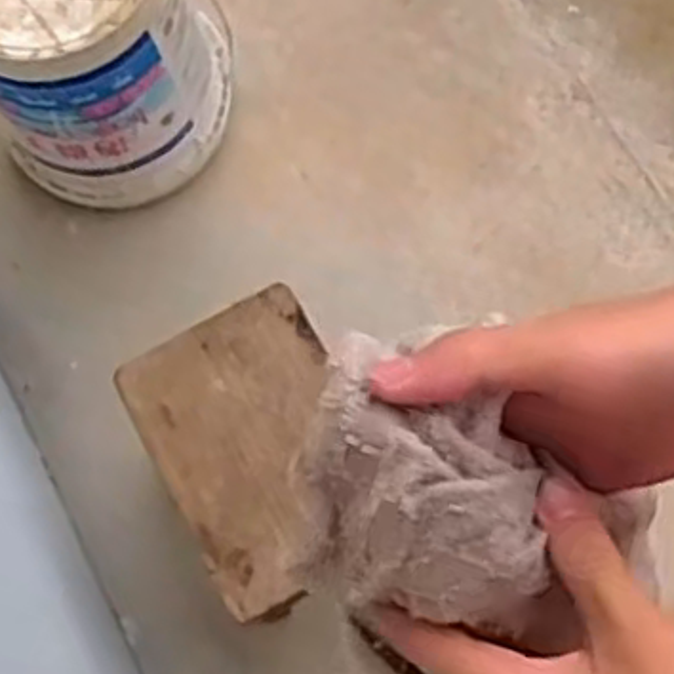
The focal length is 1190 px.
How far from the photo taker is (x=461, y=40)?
5.088ft

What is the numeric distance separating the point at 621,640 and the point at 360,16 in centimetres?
131.7

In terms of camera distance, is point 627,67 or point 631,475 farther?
point 627,67

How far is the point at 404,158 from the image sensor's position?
1.510 metres

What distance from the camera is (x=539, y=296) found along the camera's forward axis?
1430 millimetres

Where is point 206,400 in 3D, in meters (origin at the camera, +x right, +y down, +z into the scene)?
(-0.131, 0.063, 1.206)

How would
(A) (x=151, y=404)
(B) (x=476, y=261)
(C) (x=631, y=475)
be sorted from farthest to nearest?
(B) (x=476, y=261)
(A) (x=151, y=404)
(C) (x=631, y=475)

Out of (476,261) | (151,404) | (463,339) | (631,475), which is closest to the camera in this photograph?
(463,339)

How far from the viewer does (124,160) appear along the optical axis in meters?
1.401

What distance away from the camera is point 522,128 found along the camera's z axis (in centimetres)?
152.2

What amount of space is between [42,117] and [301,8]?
425 mm

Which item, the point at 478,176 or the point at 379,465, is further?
the point at 478,176

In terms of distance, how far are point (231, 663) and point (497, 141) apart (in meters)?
0.723

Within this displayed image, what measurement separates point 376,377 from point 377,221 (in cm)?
114.4

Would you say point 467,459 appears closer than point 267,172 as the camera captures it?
Yes

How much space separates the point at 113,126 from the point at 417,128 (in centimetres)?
40.1

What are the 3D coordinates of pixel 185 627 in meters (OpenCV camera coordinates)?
(-0.181, 0.346, 1.453)

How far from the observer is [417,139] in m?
1.516

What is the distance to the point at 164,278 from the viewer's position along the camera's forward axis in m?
1.530

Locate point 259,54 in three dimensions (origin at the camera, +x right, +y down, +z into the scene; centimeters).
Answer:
(-10.1, -37.0, 154.4)

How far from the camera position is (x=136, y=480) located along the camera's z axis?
1.484m

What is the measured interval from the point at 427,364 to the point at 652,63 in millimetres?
1322

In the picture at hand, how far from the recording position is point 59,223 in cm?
152.5
